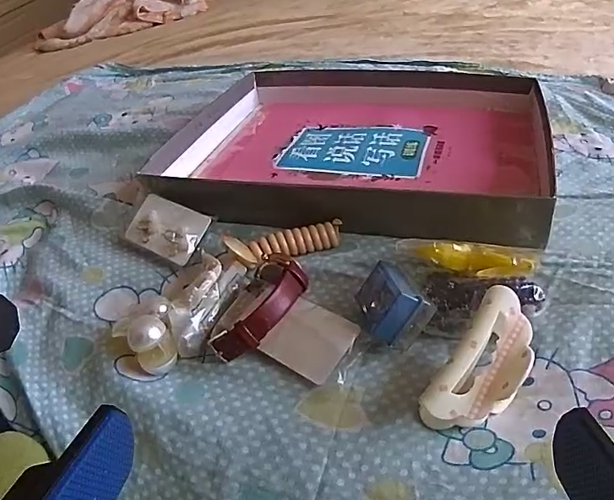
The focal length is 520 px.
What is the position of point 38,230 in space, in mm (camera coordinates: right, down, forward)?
(-243, -19, 424)

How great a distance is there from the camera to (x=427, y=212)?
320mm

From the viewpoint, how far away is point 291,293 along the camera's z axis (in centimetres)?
29.5

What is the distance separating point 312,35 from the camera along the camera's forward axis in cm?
77.0

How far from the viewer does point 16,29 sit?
2.122 meters

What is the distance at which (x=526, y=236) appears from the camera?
1.012ft

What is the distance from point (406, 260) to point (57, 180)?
38.3cm

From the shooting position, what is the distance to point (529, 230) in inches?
12.01

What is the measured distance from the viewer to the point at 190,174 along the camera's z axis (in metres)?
0.454

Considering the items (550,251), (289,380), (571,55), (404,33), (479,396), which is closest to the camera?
(479,396)

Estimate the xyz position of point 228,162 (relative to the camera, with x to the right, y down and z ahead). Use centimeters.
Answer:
(-7.1, -7.9, 45.8)

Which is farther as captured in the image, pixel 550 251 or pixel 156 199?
pixel 156 199

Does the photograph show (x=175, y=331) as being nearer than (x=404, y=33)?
Yes

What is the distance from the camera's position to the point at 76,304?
1.123 ft

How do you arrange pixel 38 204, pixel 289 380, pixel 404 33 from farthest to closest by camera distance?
pixel 404 33 → pixel 38 204 → pixel 289 380

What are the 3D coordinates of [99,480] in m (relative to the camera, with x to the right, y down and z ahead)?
(-0.045, 0.048, 0.096)

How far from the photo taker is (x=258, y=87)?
0.552 metres

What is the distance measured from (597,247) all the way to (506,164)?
0.379 ft

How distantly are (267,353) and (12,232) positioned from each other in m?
0.303

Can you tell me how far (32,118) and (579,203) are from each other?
717 mm

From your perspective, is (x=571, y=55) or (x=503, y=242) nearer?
(x=503, y=242)

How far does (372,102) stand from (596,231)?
0.909ft

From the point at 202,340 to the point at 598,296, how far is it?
238 mm
